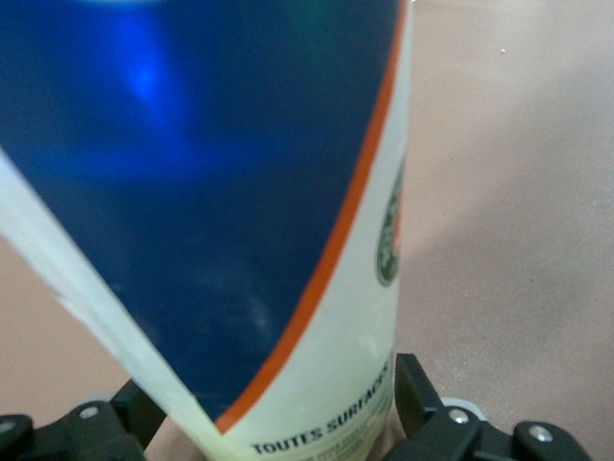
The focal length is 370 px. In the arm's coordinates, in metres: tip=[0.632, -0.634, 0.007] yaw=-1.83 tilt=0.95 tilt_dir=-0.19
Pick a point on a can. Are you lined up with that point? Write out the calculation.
Can: pixel (201, 156)
Spot straight below the gripper: (289, 384)
Error right in the picture: about 0.013 m (measured parallel to the ground, though from here the point appears left of the landing spot)
Error up in the picture: about -0.041 m (measured parallel to the ground, though from here the point appears above the landing spot)
Picture right, in the arm's axes = (cos(yaw), sin(yaw)) = (cos(-1.83), sin(-1.83)) = (-0.256, -0.967)
Picture up, in the arm's axes = (-sin(yaw), cos(yaw)) = (0.967, -0.256)
Move = error right * picture right + error up * picture up = 0.013 * (-0.256, -0.967) + (-0.041) * (0.967, -0.256) = (-0.043, -0.002) m
New position = tip + move = (0.632, -0.634) + (-0.043, -0.002) = (0.589, -0.636) m
Length of the move = sqrt((-0.043)^2 + (-0.002)^2) = 0.043 m
Lined up (within 0.02 m)? 0.043 >= 0.02, so no
